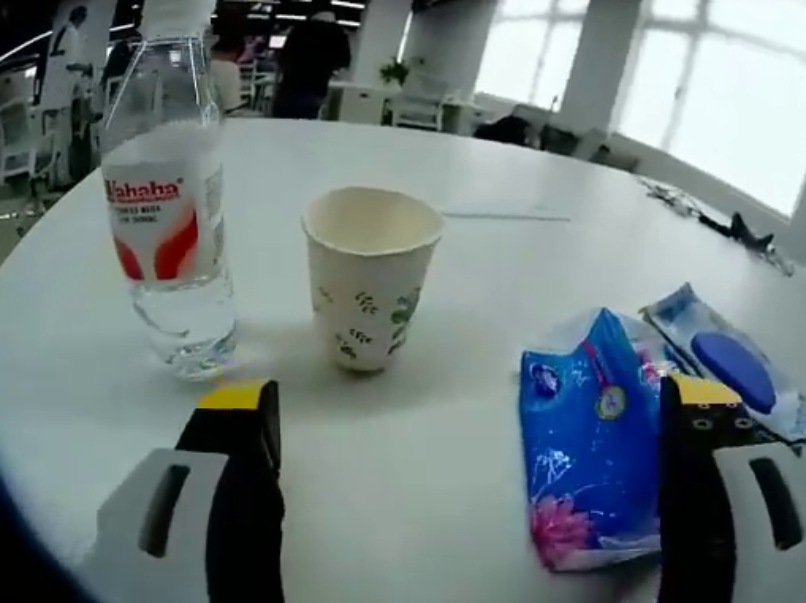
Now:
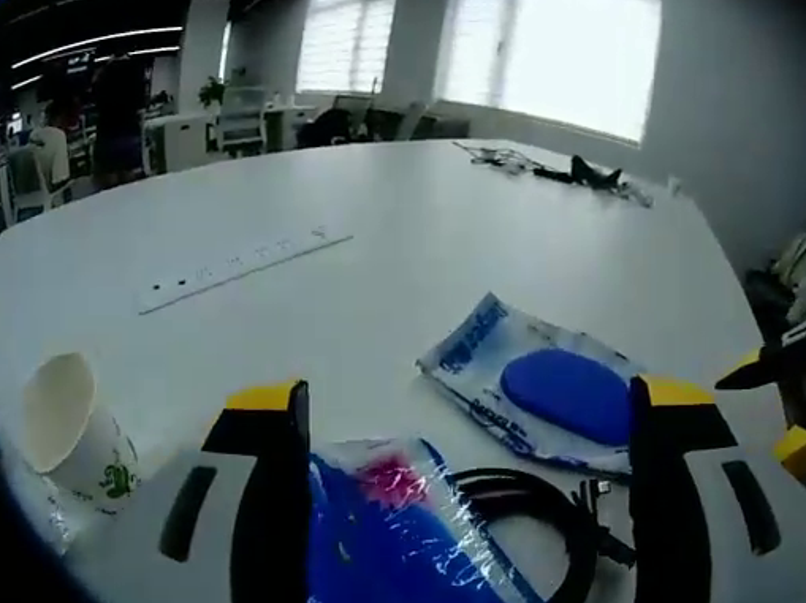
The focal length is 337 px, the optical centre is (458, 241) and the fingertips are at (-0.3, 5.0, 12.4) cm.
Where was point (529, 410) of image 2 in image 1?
[710, 366]
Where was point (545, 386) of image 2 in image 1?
[721, 355]
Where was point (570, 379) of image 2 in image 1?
[737, 358]
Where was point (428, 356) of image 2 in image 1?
[652, 307]
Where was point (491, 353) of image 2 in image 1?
[686, 322]
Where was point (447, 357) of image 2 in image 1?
[661, 313]
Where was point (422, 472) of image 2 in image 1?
[660, 367]
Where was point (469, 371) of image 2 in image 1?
[673, 327]
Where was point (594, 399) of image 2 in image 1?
[750, 375]
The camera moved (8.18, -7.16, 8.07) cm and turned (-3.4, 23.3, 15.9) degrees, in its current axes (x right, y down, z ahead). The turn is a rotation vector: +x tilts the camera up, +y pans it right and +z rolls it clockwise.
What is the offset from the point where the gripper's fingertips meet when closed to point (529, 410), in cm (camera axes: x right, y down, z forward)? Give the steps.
In image 1: (710, 366)
Lens distortion: large, but it mostly cancels out here
Without the rotation = (710, 366) rotated by (3.4, -23.3, -15.9) degrees = (554, 281)
Shift in y = 281 − 410 = -129 px
Pixels from centre = 281 − 241 = 40 px
Depth = (focal length × move down − pixels from centre × move ahead) ÷ shift = (337 × (-7.16) − 40 × 8.07) ÷ (-129) = (-2412.92 − 322.8) ÷ (-129) = -2735.72 ÷ (-129) = 21.2 cm
Right of the camera ≈ 5.0 cm
Down from the camera ≈ 11.9 cm
From the fingertips = (right, down, depth) − fingertips = (5.0, 11.9, 21.2) − (-0.3, 5.0, 12.4) = (5.3, 6.9, 8.8) cm
Would closing now pinch that exact spot? no
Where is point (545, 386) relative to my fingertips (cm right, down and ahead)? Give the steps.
In image 1: (721, 355)
Lens distortion: large, but it mostly cancels out here
Without the rotation = (721, 355) rotated by (3.4, -23.3, -15.9) degrees = (559, 270)
Shift in y = 270 − 386 = -116 px
Pixels from centre = 270 − 241 = 29 px
Depth = (focal length × move down − pixels from centre × move ahead) ÷ shift = (337 × (-7.16) − 29 × 8.07) ÷ (-116) = (-2412.92 − 234.03) ÷ (-116) = -2646.95 ÷ (-116) = 22.8 cm
Right of the camera ≈ 6.4 cm
Down from the camera ≈ 10.8 cm
From the fingertips = (right, down, depth) − fingertips = (6.4, 10.8, 22.8) − (-0.3, 5.0, 12.4) = (6.7, 5.8, 10.4) cm
Would closing now pinch that exact spot? no
